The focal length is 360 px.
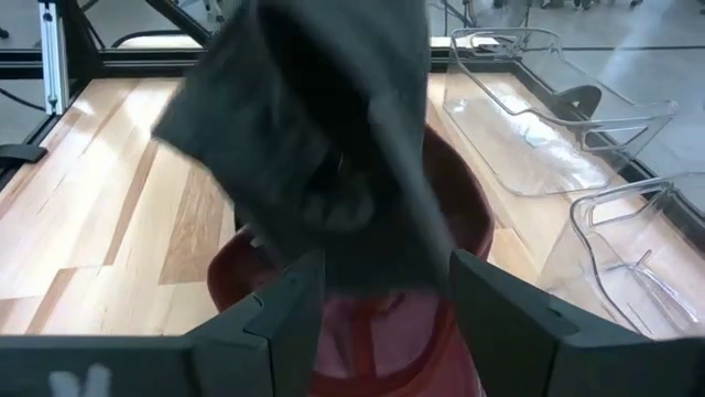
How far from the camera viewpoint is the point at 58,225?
1.132 ft

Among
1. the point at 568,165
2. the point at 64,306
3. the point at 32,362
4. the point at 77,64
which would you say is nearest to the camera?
the point at 32,362

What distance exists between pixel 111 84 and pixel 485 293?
0.654 meters

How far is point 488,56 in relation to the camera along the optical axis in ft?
2.207

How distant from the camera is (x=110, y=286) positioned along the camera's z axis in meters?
0.302

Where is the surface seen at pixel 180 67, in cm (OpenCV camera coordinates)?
(-28.2, -21.5, 57.8)

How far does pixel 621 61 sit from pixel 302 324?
3.864 m

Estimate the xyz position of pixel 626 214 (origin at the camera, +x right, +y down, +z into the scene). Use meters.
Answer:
(0.307, 0.016, 0.400)

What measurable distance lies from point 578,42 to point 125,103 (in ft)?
12.095

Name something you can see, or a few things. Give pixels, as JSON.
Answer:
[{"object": "grey hat", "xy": [320, 143]}]

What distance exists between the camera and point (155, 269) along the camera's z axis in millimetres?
316

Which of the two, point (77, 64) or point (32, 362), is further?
point (77, 64)

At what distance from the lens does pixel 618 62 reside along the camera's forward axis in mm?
2952

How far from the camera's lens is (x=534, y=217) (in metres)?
0.394

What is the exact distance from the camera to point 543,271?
0.338 m

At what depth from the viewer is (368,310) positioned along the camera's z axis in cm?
26.9

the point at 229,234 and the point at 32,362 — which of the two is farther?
the point at 229,234

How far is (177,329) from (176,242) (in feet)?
0.301
